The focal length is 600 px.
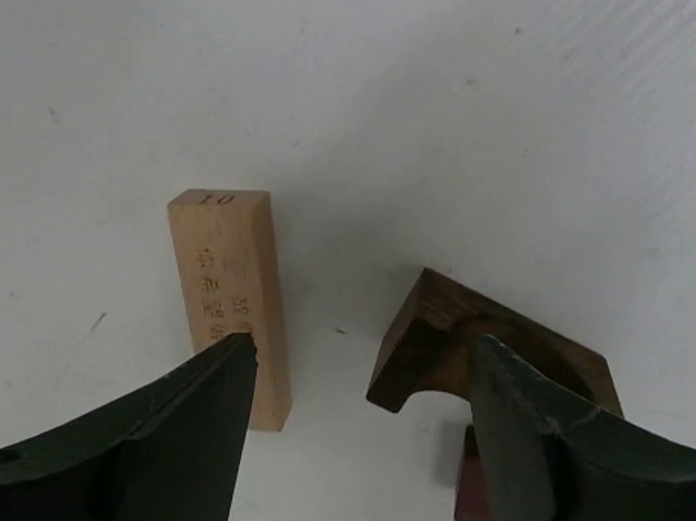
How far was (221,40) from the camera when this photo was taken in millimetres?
152

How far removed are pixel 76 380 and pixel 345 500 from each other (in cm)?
10.5

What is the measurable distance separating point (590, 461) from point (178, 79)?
137 mm

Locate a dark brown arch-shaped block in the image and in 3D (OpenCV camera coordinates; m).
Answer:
(430,333), at (0.021, 0.018, 0.149)

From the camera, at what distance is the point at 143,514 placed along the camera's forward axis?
83 millimetres

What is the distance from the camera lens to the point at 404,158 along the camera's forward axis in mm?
155

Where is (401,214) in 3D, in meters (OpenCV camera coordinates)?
(0.015, -0.012, 0.162)

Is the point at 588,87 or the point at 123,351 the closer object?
the point at 588,87

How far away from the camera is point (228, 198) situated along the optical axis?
6.43 inches

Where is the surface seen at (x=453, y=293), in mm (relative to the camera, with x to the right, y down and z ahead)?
(29, 9, 162)

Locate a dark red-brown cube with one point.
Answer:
(473, 480)

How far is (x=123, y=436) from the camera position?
85mm

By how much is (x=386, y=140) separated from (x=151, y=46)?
6.5cm

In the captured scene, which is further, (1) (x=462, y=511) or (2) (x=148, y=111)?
(1) (x=462, y=511)

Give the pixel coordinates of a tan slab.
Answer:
[231,298]

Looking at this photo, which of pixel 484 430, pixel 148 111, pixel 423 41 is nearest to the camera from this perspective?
pixel 484 430

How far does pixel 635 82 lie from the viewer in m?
0.136

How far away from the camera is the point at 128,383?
0.208 meters

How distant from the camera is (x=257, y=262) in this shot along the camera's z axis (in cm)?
16.2

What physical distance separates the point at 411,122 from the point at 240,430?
86mm
